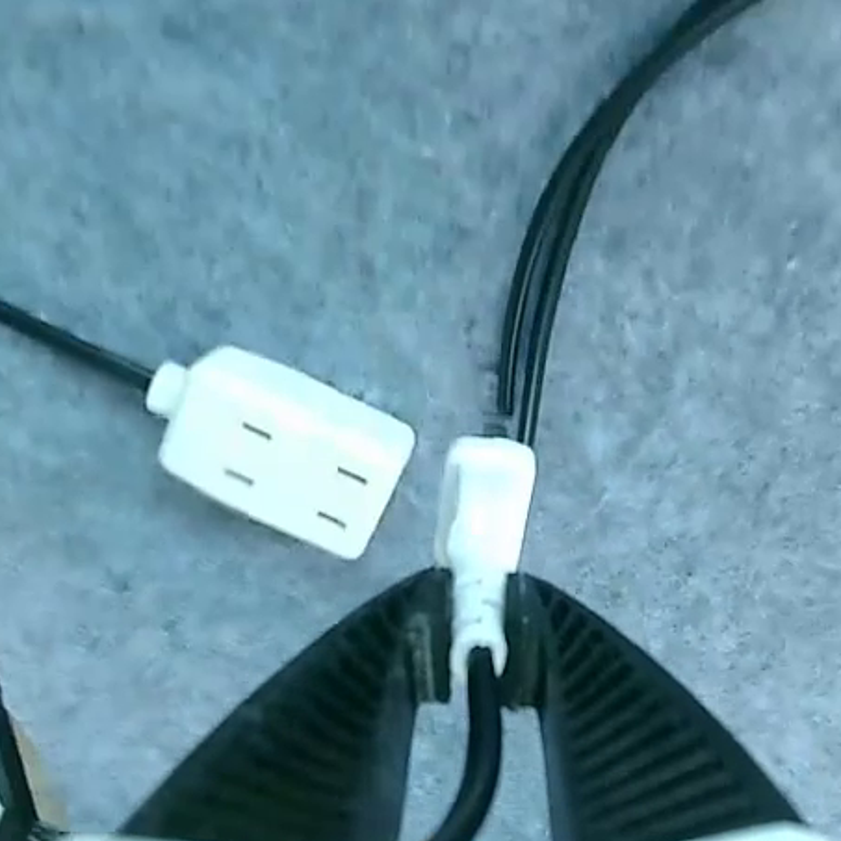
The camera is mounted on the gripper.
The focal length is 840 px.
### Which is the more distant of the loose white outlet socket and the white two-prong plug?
The loose white outlet socket.

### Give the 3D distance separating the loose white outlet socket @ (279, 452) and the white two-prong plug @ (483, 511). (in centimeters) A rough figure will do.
7 centimeters.

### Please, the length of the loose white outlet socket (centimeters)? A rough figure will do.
6 centimeters.

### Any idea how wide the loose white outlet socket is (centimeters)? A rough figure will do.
3 centimeters.

